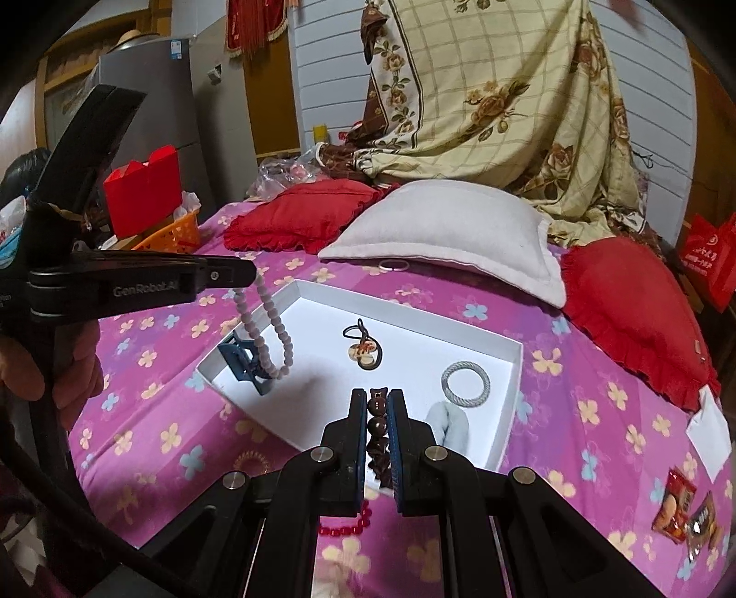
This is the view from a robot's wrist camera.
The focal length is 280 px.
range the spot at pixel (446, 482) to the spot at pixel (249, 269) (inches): 6.6
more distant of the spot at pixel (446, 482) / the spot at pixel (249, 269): spot at pixel (249, 269)
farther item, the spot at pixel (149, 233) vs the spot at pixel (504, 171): spot at pixel (504, 171)
